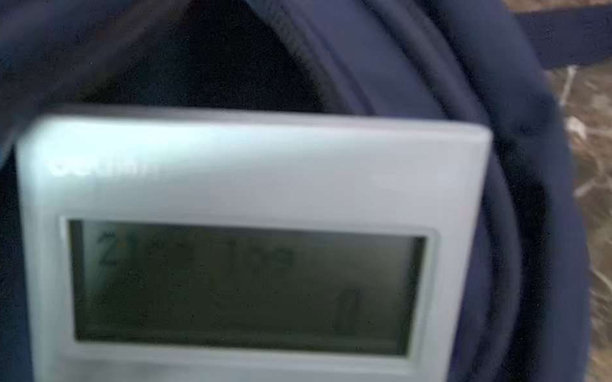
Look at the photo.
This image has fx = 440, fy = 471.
[request] Depth reading at point column 607, row 33?
[reply] I'd say 19.9 cm.
[request] i need the depth for point column 419, row 42
[reply] Somewhere near 11.0 cm.
[request] What's the z-distance of point column 59, row 148 from the camera?
[reply] 6.0 cm.
[request] Say the depth of point column 480, row 162.
[reply] I'd say 7.2 cm.
[request] If you measured straight from point column 59, row 148 to point column 85, row 143 with a ruler, what would you get?
[reply] It's about 0.4 cm.
[request] depth of point column 107, row 123
[reply] 6.0 cm, roughly.
[request] Please tell me the depth of point column 85, row 143 as seen from the camera.
[reply] 6.0 cm, roughly.
[request] Can you tell how far point column 491, row 353 is from the camera?
[reply] Maybe 11.8 cm.
